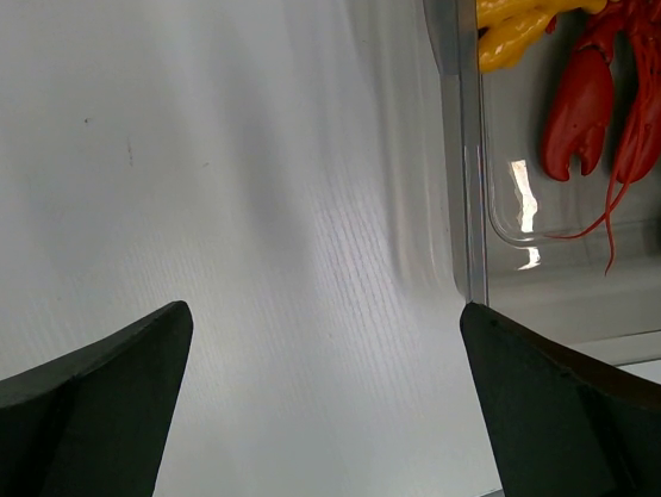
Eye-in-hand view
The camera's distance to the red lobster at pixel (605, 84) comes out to 30.0 centimeters.
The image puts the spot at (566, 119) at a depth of 30.9 centimeters.
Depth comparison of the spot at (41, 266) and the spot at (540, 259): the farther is the spot at (540, 259).
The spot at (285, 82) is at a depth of 30.3 centimeters.
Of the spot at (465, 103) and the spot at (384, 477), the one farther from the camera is the spot at (384, 477).
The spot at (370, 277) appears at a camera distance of 32.9 centimeters.
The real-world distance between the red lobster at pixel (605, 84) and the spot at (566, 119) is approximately 3.1 centimeters.
